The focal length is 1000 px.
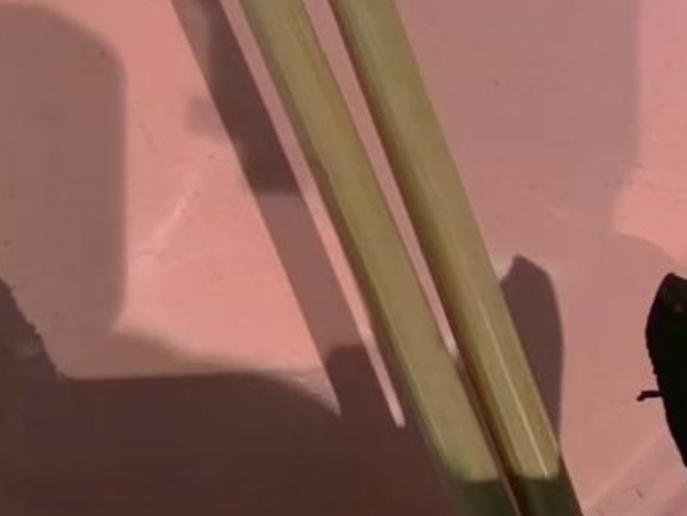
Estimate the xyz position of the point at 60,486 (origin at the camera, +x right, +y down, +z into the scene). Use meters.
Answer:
(-0.044, 0.035, 0.146)

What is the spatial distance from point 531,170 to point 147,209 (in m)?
0.07

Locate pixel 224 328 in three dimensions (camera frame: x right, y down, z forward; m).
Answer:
(-0.020, 0.011, 0.159)

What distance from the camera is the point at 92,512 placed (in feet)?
0.48

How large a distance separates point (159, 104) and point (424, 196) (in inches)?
2.48

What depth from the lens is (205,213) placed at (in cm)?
16.2

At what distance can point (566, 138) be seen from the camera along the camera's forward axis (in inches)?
7.08

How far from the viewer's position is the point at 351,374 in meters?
0.16

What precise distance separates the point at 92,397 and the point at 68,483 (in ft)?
0.05

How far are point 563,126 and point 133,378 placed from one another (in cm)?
8.6

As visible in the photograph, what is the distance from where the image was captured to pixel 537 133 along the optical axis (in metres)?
0.18

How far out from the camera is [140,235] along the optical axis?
0.522ft

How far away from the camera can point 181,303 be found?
6.24 inches

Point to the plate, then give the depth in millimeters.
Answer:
[13, 195], 155 millimeters

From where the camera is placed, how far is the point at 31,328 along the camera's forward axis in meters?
0.15

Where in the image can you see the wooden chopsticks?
(410, 271)
